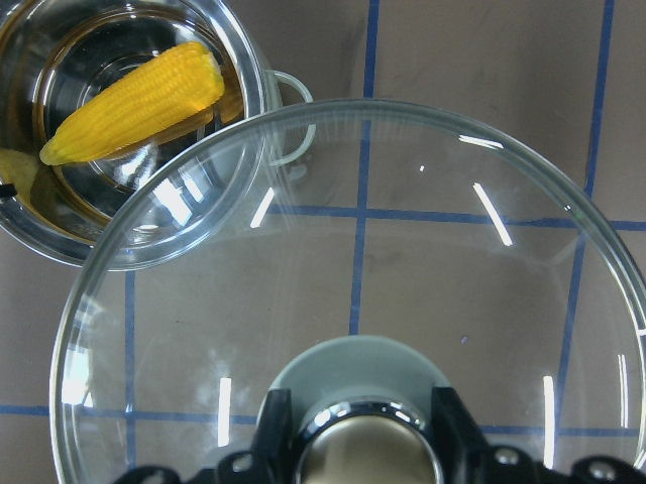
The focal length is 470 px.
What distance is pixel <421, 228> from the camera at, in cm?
49.3

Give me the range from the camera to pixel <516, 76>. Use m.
0.473

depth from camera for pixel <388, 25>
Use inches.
18.3

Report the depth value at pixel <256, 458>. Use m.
0.110

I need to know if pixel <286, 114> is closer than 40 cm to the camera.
Yes

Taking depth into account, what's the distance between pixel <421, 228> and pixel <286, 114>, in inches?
12.7

